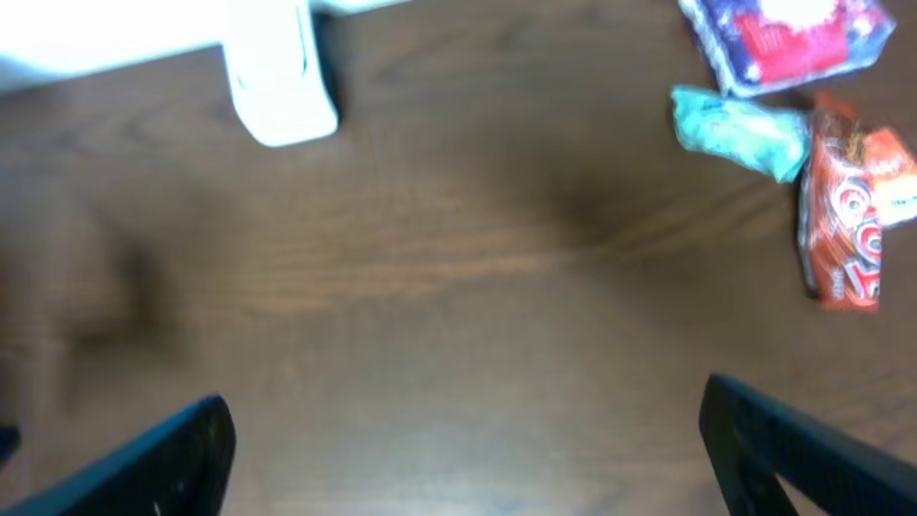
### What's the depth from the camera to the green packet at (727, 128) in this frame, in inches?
15.4 in

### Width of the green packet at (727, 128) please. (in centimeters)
5.0 cm

